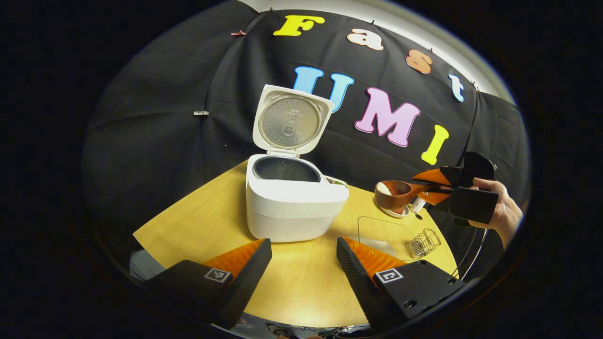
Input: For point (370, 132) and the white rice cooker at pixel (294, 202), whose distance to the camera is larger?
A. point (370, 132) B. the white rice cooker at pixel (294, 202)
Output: A.
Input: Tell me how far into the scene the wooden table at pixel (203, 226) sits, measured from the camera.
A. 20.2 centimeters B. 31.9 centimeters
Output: B.
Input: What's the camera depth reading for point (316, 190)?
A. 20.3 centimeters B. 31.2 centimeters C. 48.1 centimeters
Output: B.
